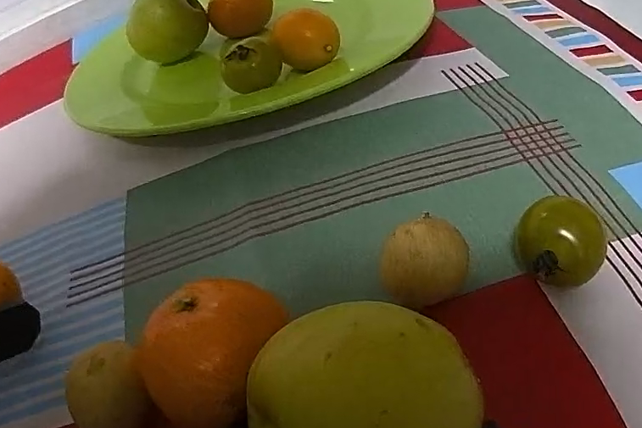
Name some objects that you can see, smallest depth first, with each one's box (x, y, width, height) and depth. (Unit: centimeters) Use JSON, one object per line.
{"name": "green tomato", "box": [514, 195, 93, 91], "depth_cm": 14.1}
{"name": "green tomato", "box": [221, 36, 61, 58], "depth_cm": 22.2}

